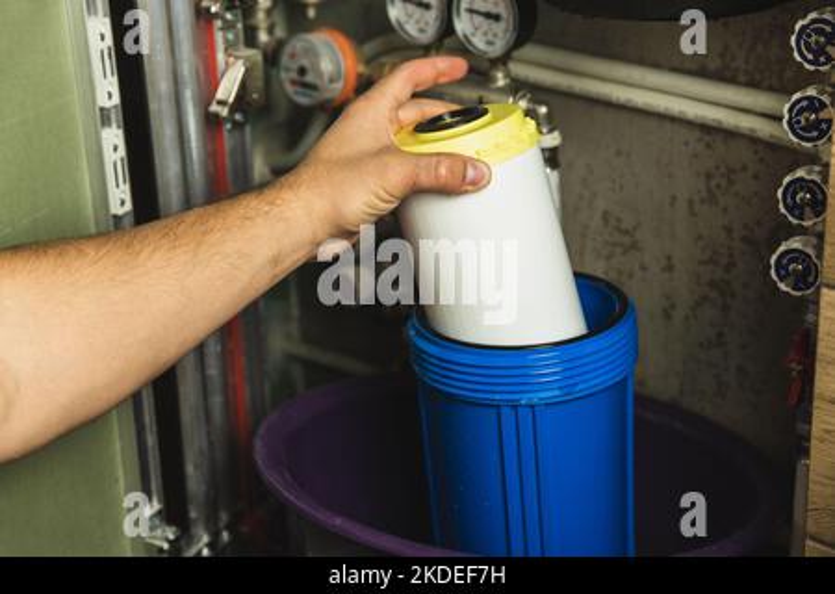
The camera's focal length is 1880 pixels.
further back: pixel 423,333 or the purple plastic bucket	purple plastic bucket
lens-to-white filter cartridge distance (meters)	1.49
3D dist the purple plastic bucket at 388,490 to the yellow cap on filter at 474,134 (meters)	0.48
